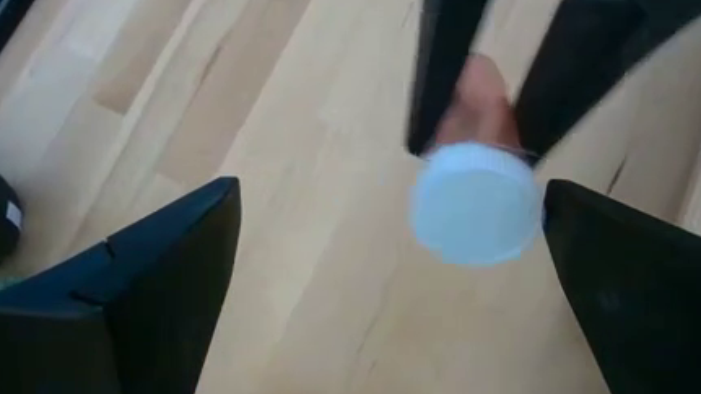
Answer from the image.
The breadth of the white cap at pixel (477, 214) is about twenty-six millimetres.
The camera is separated from the white cap at pixel (477, 214) by one hundred nine millimetres.
